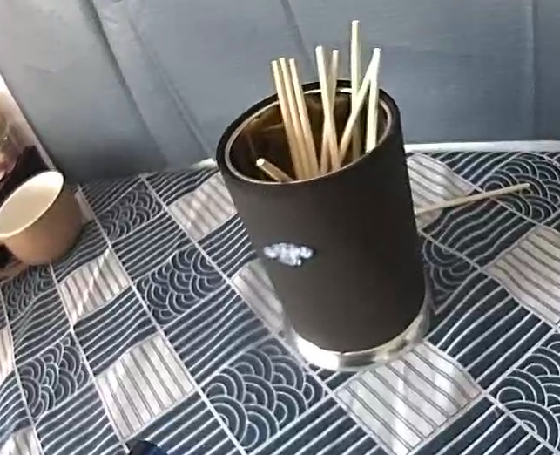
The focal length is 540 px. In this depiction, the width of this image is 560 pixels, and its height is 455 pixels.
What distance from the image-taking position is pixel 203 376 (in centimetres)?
39.9

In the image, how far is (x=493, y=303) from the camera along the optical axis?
367mm

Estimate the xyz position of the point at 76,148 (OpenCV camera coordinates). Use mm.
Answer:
(-259, -104, 639)

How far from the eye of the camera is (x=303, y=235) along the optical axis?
0.292 m

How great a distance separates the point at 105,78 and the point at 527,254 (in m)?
0.457

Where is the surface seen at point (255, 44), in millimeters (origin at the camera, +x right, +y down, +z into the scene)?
(-26, -170, 478)

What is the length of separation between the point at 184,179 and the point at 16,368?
0.274m

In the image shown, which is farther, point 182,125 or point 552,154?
point 182,125

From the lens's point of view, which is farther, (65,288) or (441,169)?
(65,288)

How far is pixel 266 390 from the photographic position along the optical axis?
0.373 metres

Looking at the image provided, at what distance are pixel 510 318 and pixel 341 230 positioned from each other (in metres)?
0.160

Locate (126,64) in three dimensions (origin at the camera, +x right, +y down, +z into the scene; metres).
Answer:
(-0.164, -0.172, 0.532)

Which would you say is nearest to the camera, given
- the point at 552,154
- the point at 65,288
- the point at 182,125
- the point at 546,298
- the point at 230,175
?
the point at 230,175

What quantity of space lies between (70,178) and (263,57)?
13.35 inches

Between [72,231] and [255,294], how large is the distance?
9.93 inches

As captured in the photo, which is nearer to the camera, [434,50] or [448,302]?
[448,302]

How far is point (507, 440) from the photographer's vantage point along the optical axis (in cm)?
29.1

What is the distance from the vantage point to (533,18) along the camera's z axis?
1.256 feet

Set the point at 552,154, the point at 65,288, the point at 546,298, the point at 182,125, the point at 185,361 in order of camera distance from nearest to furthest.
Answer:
the point at 546,298, the point at 185,361, the point at 552,154, the point at 65,288, the point at 182,125

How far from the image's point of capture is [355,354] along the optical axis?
1.191 feet

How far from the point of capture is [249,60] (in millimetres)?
493

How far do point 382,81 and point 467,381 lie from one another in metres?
0.279

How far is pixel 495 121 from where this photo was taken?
46.9 cm
